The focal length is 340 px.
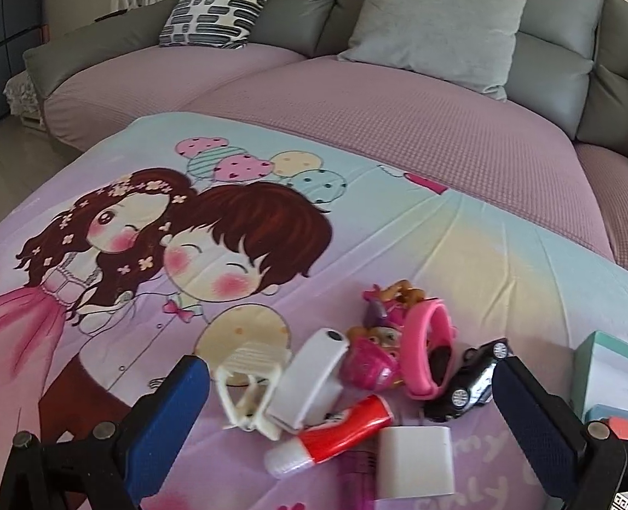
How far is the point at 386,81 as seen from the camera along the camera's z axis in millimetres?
596

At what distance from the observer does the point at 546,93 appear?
630 millimetres

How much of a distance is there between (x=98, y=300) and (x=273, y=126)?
0.332m

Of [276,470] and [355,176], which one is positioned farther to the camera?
[355,176]

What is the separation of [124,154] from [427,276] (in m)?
0.387

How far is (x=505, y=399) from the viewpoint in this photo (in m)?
0.089

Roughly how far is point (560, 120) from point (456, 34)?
0.359 m

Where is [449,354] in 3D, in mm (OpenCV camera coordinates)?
(88, 66, 201)

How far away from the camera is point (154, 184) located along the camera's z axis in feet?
1.058

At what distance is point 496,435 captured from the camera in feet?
0.559

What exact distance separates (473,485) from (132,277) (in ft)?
0.949

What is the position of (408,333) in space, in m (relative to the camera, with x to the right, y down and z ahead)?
(0.053, 0.045, 0.182)

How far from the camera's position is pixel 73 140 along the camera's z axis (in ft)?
2.522

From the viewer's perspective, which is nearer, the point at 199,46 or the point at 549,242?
the point at 549,242

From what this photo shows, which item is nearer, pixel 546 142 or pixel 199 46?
pixel 546 142

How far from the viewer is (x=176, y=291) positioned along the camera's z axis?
24.4 cm

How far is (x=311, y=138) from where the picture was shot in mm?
432

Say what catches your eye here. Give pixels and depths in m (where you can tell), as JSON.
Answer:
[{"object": "black toy car", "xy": [472, 379], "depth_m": 0.173}, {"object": "pink watch", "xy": [426, 346]}, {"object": "white cube charger", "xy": [416, 461], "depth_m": 0.146}]
